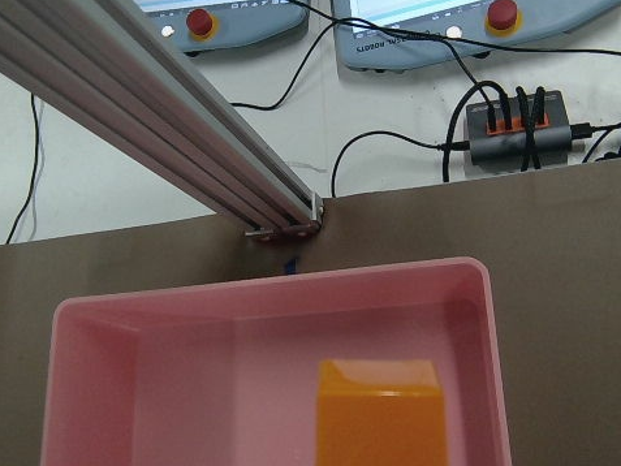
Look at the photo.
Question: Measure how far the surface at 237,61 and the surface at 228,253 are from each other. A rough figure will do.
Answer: 12 in

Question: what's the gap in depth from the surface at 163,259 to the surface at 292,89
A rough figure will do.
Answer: 5 in

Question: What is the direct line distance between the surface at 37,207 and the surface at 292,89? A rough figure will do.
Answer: 14 in

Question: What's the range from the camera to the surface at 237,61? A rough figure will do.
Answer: 29 in

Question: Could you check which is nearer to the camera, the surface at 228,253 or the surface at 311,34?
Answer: The surface at 228,253

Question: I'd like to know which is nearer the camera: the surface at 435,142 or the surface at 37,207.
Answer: The surface at 435,142

